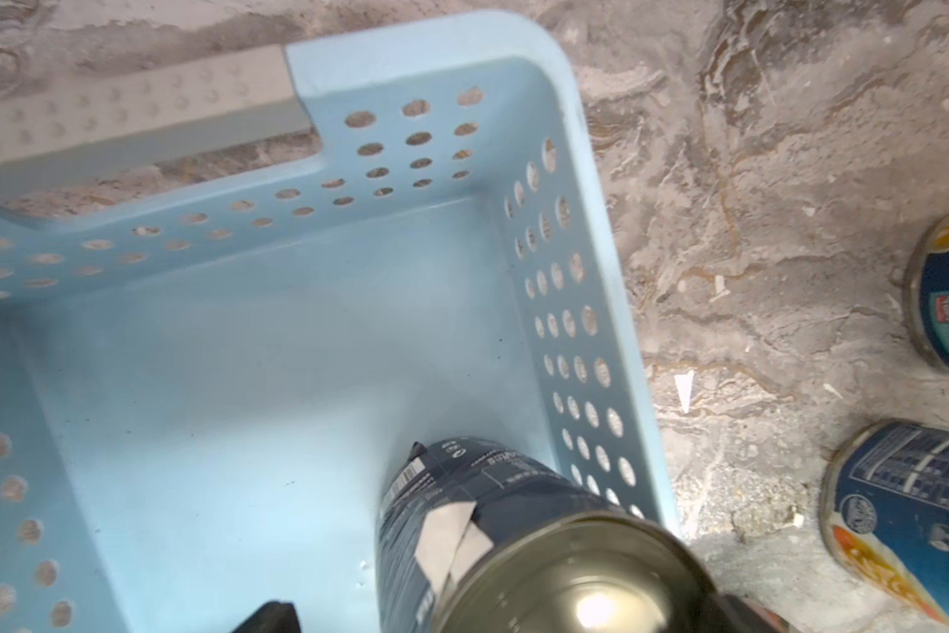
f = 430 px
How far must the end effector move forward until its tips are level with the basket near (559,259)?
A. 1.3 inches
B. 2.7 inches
B
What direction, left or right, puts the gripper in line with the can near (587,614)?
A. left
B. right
B
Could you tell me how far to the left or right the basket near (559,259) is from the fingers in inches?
right by 0.7 inches
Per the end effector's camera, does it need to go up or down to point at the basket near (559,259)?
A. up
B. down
A
